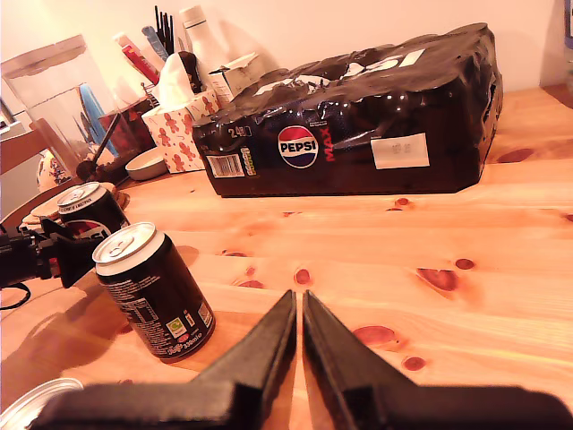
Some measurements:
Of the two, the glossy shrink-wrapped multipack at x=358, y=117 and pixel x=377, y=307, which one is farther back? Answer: Farther: the glossy shrink-wrapped multipack at x=358, y=117
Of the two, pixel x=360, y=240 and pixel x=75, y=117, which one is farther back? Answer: Farther: pixel x=75, y=117
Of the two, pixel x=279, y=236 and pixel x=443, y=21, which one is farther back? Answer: Farther: pixel x=443, y=21
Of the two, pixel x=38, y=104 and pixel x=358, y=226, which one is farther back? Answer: Farther: pixel x=38, y=104
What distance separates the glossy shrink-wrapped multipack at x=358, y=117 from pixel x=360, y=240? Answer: Looks like 5.5 in.
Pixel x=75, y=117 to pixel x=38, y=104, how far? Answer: Straight line: 2.8 in.
